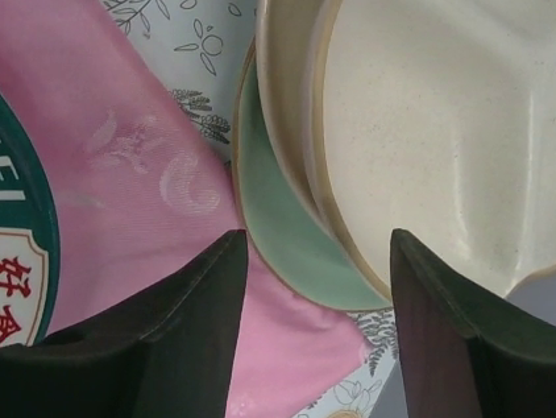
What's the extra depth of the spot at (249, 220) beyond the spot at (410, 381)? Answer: Approx. 102 mm
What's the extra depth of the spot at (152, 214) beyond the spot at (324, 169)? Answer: Approx. 53 mm
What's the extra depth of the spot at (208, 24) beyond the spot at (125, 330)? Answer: Approx. 114 mm
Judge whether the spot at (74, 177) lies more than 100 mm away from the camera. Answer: Yes
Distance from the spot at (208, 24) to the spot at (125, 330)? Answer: Approx. 144 mm
